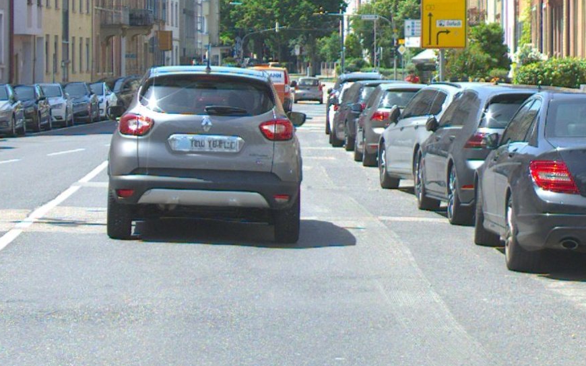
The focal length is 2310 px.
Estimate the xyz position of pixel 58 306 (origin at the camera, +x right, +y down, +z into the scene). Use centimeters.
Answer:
(-147, 77, 1449)

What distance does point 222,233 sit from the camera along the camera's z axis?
21020 millimetres

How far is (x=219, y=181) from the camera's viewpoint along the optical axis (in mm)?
19882

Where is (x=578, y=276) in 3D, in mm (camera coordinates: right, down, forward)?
(2141, 701, 17470)

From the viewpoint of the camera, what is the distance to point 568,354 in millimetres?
12647

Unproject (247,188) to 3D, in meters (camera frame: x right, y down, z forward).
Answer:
(-0.39, 0.05, 19.80)

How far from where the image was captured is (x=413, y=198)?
27075 millimetres

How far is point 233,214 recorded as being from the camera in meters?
20.8

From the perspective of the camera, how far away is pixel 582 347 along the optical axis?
12978 mm

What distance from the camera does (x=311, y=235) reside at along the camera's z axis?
20.5 meters

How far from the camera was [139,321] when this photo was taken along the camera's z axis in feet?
45.3

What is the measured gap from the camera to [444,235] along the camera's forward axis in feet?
69.1

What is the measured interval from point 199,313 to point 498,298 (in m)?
2.31

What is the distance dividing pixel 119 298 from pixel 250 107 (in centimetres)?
504
